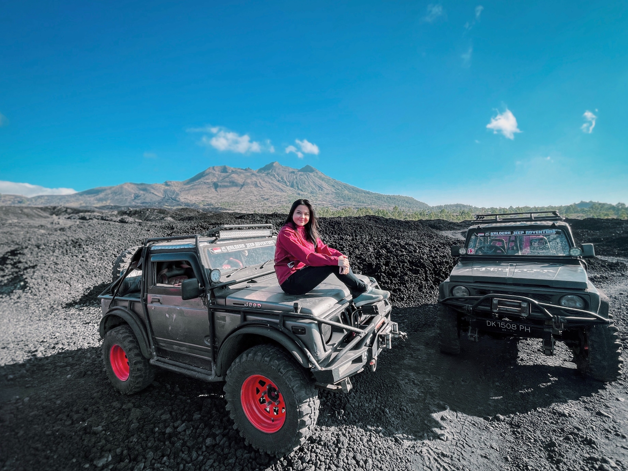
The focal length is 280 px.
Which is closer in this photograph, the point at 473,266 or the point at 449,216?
the point at 473,266

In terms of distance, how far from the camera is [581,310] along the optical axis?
11.1ft

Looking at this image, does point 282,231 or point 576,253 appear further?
point 576,253

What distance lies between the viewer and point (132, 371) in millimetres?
3574

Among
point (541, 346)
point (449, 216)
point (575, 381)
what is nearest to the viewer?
point (575, 381)

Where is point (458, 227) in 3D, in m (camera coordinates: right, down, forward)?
(15.65, -0.80, 30.27)

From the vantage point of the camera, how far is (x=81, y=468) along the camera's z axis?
2668 millimetres

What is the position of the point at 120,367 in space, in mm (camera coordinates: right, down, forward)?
(-2704, 1857, 3926)

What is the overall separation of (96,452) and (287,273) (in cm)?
262

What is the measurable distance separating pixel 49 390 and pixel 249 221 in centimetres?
1945

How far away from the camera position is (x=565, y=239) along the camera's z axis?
15.5ft

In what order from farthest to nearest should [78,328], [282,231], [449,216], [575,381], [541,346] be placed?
[449,216] → [78,328] → [541,346] → [575,381] → [282,231]

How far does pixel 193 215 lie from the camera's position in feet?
102

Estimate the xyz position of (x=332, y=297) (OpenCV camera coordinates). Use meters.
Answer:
(0.20, 0.69, 3.06)

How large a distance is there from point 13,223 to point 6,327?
26.8 meters

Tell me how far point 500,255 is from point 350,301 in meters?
3.38

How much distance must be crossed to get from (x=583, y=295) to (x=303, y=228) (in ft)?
12.0

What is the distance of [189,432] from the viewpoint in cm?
304

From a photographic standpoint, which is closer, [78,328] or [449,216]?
[78,328]

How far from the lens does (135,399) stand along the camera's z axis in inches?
144

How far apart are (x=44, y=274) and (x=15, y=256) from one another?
3940mm

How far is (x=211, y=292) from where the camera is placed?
303cm

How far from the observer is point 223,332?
9.80 feet
